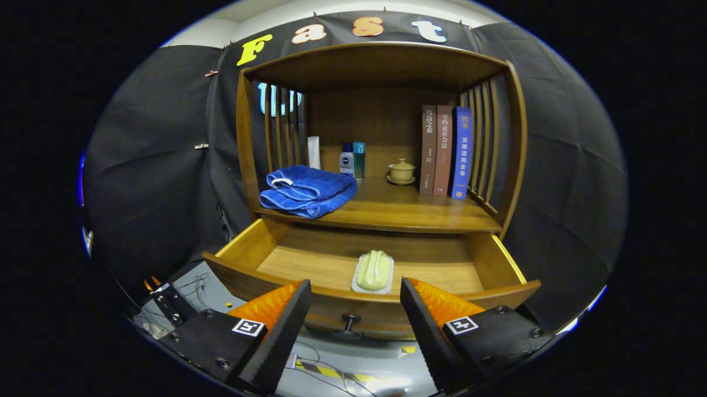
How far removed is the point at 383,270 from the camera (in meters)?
0.327

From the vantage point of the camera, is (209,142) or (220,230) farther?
(220,230)

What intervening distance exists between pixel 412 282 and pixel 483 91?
52.1 centimetres

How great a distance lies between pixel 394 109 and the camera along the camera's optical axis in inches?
21.94

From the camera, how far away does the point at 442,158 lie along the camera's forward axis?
43.6 centimetres

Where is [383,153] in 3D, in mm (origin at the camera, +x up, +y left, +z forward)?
(175, -102, 622)

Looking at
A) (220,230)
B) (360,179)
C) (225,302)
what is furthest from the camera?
(220,230)

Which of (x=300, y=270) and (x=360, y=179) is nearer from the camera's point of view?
(x=300, y=270)

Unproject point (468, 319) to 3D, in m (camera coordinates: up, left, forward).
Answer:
(-0.067, -0.055, 0.059)

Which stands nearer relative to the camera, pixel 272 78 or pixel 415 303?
pixel 415 303

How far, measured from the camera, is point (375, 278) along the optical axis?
0.306 metres

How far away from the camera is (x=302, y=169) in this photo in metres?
0.489

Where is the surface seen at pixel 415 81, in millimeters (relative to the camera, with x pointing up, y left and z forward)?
(396, -178, 430)

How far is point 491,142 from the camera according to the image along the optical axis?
0.355 metres

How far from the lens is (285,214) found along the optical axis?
0.383m

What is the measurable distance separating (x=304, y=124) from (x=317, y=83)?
0.187 meters

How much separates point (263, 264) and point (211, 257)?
163mm

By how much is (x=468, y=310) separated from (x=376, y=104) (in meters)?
0.658

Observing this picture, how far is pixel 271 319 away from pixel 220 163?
1.405 m

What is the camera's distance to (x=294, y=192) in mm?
398

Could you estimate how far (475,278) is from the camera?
0.971 ft

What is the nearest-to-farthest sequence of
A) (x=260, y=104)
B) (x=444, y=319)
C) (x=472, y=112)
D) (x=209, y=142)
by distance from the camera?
(x=444, y=319) → (x=472, y=112) → (x=260, y=104) → (x=209, y=142)

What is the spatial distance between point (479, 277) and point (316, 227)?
0.454 metres
